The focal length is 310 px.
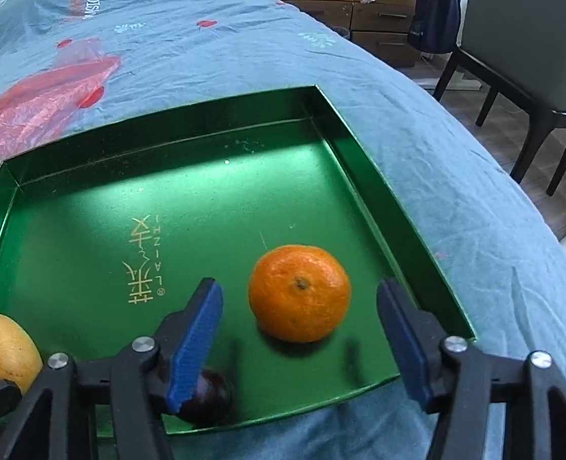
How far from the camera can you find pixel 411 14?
124.8 cm

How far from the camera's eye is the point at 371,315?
0.153m

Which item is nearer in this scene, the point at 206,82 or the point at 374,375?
the point at 374,375

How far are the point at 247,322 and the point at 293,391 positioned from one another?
0.137 ft

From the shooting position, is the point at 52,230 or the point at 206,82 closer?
the point at 52,230

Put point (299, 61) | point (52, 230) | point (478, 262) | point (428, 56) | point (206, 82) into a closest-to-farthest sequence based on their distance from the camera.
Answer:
point (478, 262), point (52, 230), point (206, 82), point (299, 61), point (428, 56)

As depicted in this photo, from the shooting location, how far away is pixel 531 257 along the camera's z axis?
0.161 m

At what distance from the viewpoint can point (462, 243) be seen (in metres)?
0.167

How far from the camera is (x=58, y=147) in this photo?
0.682 ft

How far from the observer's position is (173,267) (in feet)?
0.563

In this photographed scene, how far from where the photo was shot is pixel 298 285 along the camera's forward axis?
0.416 feet

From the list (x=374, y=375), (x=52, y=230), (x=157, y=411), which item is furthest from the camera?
(x=52, y=230)

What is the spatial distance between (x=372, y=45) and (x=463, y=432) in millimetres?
1693

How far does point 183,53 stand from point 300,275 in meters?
0.393

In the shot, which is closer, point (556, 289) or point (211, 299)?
point (211, 299)

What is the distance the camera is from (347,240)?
181 millimetres

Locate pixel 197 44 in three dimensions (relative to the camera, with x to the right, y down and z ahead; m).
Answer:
(-0.135, -0.279, 0.403)

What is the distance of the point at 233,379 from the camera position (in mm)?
135

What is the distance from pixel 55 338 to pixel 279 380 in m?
0.132

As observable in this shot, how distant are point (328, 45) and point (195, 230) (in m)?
0.364

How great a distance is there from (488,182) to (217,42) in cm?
41.1

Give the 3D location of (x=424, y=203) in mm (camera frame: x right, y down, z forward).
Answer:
(92, -16, 189)

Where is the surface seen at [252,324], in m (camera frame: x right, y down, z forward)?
(-0.015, 0.048, 0.152)
